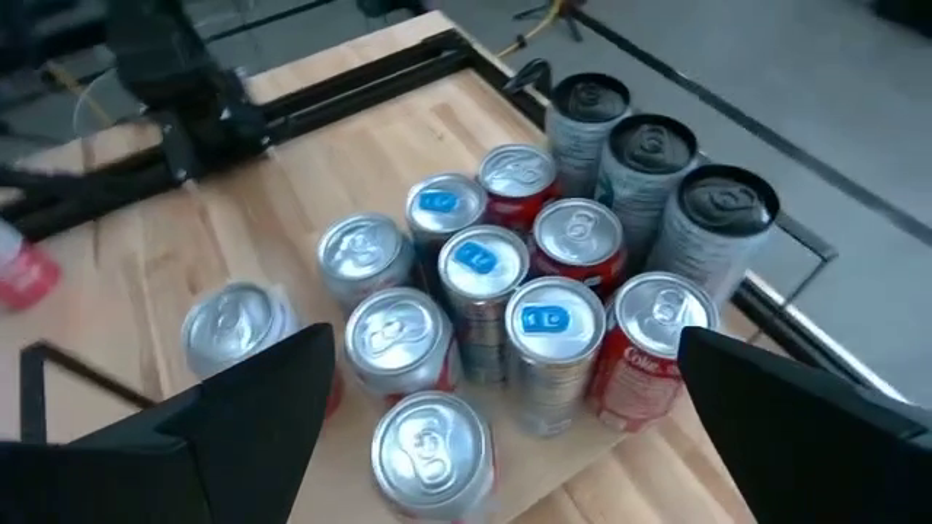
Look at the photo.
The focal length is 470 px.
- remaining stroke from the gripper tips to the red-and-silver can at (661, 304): 5.6 inches
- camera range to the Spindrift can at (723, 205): 10.1 inches
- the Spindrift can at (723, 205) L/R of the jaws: right
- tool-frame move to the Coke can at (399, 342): left 2.1 inches, down 3.1 inches, forward 5.2 inches
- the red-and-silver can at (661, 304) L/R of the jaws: right
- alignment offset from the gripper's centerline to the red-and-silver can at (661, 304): right 3.7 inches, down 2.3 inches
